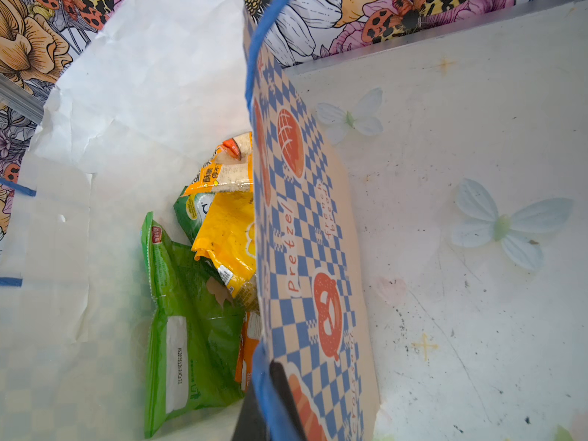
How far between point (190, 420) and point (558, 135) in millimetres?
490

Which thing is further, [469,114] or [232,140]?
[469,114]

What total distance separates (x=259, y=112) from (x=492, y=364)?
0.331 meters

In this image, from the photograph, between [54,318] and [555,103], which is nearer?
[54,318]

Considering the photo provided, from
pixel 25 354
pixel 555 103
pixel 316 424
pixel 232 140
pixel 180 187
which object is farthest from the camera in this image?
pixel 555 103

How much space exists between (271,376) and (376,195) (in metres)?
0.325

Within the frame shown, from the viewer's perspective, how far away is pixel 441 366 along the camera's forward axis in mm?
286

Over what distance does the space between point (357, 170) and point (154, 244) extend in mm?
292

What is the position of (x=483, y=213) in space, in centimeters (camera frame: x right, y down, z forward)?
(22.4, -0.7, 32.7)

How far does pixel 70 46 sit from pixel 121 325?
0.592 meters

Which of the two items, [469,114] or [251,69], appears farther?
[469,114]

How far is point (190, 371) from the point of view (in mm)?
201

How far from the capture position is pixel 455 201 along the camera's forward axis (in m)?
0.339

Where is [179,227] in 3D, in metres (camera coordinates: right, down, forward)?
(-0.143, 0.008, 0.297)

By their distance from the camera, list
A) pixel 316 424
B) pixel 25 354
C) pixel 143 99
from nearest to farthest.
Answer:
pixel 316 424
pixel 25 354
pixel 143 99

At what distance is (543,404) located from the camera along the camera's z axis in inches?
10.13

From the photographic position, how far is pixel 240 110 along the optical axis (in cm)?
23.5

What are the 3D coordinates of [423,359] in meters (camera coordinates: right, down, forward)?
(0.143, 0.146, 0.291)

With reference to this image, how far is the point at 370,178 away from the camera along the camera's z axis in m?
0.378

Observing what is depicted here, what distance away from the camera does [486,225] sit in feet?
1.055

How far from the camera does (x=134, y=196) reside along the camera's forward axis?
0.257 meters

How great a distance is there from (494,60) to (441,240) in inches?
10.02

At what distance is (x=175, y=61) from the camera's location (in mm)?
176
